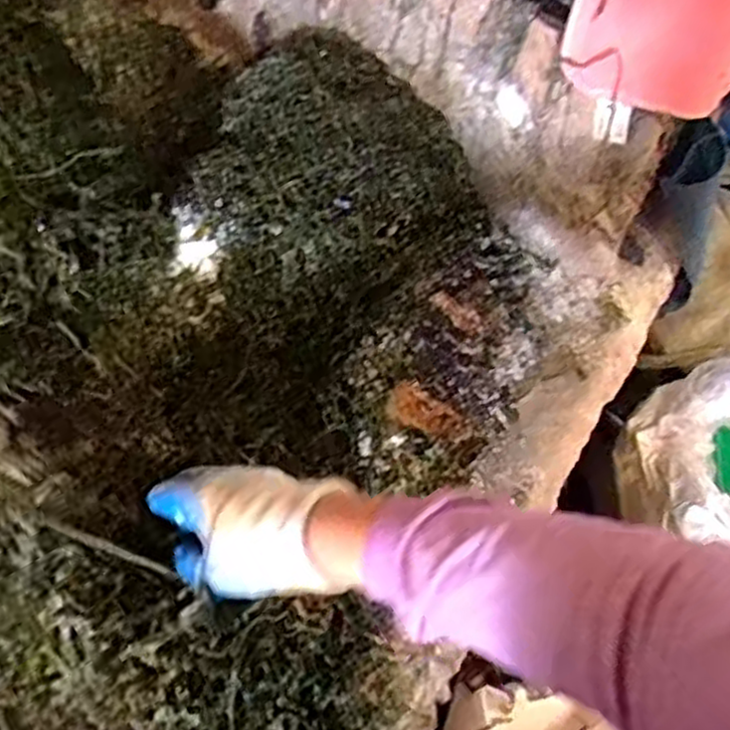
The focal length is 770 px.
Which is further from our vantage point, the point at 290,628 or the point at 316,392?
the point at 316,392

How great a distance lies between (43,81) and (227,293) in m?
0.258

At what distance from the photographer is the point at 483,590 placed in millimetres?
405

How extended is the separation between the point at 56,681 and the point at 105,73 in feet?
1.923

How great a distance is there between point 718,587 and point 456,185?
57.2cm

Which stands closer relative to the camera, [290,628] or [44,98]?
[290,628]

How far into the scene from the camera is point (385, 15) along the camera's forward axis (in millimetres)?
789

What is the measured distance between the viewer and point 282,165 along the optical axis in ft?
2.424

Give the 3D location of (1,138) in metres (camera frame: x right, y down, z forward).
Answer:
(-0.314, -0.197, 0.668)

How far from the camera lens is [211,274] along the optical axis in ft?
2.362

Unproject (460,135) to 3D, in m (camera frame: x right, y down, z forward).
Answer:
(0.103, -0.246, 0.807)

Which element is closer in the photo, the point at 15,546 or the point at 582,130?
the point at 15,546

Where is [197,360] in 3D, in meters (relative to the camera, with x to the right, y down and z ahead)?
(-0.152, -0.005, 0.706)

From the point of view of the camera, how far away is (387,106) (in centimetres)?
78.1

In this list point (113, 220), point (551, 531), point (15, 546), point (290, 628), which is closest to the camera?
point (551, 531)

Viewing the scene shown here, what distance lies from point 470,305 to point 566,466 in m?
0.193

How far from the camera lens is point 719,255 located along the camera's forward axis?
1215 millimetres

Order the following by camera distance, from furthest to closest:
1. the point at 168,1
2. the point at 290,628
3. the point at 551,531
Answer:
the point at 168,1 → the point at 290,628 → the point at 551,531

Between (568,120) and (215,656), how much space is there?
559 mm

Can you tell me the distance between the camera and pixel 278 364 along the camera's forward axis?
71.4cm

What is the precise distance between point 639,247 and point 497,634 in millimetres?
513

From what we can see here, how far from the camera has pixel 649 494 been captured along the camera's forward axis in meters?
1.118

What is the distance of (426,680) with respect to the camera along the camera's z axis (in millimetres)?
616
